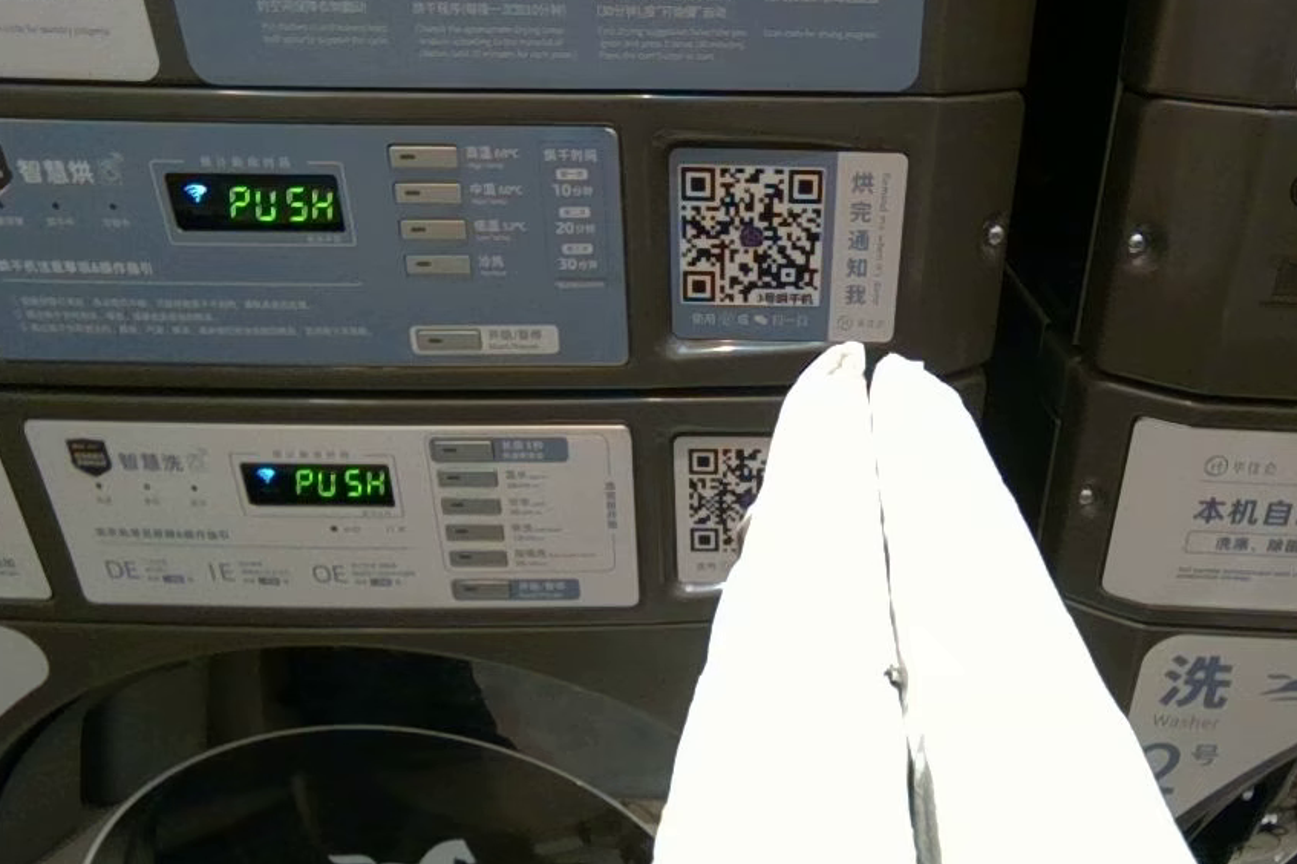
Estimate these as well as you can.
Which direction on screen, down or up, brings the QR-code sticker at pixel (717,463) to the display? up
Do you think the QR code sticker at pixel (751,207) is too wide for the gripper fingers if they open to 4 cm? yes
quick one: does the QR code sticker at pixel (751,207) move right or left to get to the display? left
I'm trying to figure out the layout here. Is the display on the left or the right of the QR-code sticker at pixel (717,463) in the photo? left
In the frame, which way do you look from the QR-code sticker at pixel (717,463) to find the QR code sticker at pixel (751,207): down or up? up
